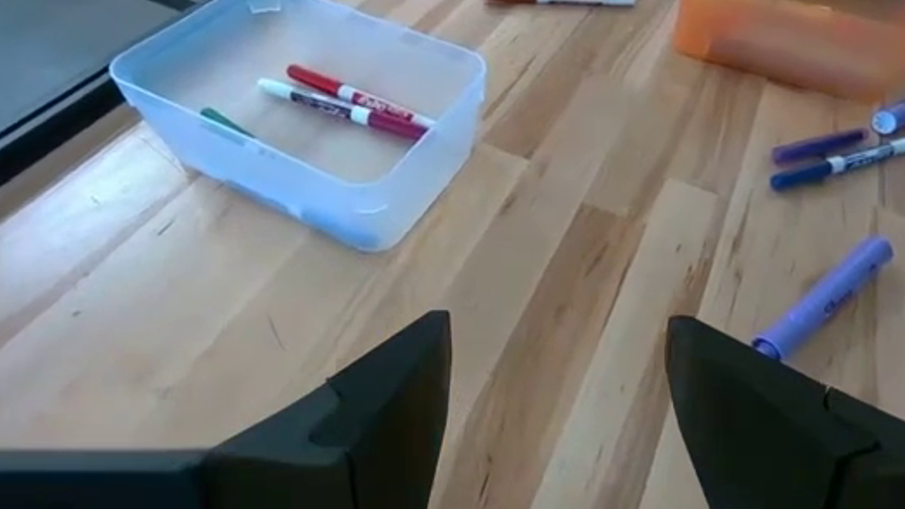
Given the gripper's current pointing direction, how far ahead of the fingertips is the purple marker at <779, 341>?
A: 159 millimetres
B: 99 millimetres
A
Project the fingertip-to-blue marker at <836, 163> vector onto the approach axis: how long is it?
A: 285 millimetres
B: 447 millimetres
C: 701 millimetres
A
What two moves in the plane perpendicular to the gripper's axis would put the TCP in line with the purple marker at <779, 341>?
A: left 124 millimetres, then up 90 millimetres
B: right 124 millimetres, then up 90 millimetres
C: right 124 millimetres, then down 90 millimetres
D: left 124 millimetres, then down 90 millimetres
C
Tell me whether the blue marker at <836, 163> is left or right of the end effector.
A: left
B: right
B
